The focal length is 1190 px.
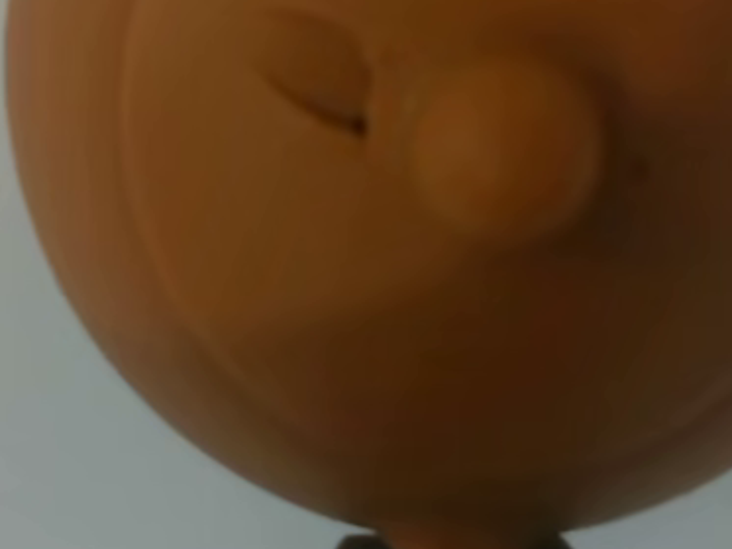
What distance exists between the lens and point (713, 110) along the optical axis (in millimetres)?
90

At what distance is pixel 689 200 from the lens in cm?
9.2

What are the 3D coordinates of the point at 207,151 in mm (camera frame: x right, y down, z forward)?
(-12, -10, 94)

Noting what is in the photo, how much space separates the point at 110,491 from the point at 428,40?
19.8 centimetres

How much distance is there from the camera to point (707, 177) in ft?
0.300

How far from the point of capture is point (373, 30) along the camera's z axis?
8.8cm

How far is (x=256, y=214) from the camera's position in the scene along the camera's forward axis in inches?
3.70

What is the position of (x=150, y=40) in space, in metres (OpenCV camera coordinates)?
(-0.017, -0.018, 0.093)

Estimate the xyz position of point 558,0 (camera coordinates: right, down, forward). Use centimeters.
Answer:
(1.4, -2.0, 8.6)

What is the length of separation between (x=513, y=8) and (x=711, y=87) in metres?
0.017

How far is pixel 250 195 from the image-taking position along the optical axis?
0.094 m

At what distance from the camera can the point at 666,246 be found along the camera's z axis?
93 mm

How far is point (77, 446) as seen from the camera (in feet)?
0.860

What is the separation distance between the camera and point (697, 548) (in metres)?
0.289
